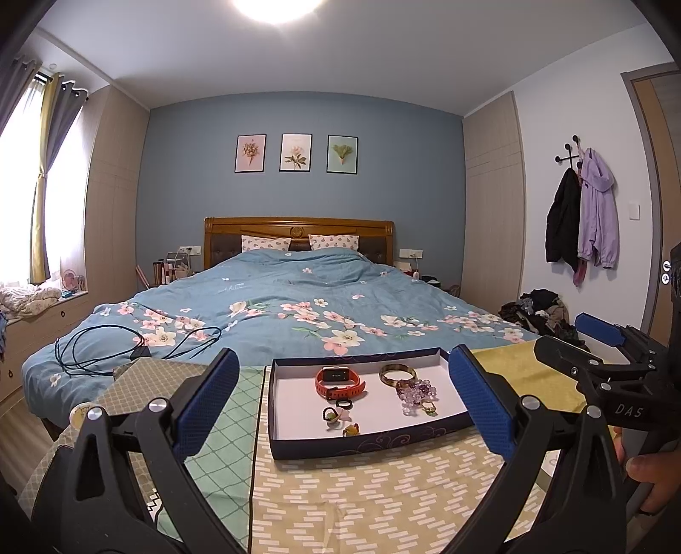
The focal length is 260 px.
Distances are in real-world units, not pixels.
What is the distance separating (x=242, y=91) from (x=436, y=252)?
270.9cm

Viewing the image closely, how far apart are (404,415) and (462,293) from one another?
2734mm

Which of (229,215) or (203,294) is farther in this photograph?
(229,215)

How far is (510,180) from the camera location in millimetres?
1878

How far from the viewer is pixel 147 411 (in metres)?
0.056

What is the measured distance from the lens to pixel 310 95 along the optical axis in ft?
7.372

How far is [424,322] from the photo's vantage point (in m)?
0.973

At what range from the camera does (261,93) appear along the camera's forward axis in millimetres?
2172

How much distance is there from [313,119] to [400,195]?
1.189 m

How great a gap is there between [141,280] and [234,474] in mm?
2914

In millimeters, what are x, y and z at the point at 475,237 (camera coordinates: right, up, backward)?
(1384, 387, -2485)

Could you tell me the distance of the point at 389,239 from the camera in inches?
97.87

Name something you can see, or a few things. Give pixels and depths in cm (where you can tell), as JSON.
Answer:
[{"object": "small black ring", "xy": [343, 403]}, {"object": "shallow dark-blue tray", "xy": [366, 441], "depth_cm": 23.5}, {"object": "gold bangle", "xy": [398, 373]}, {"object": "black cable", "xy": [128, 345]}, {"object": "bed", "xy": [298, 294], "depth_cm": 109.1}, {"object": "red watch", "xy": [339, 380], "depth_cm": 38.9}]

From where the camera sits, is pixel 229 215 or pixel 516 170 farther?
pixel 229 215

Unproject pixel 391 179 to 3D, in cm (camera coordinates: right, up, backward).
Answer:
(48.6, 95.4, -249.1)

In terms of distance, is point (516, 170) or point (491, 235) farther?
point (491, 235)

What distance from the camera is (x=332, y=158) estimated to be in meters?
2.383

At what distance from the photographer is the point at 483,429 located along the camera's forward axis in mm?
73
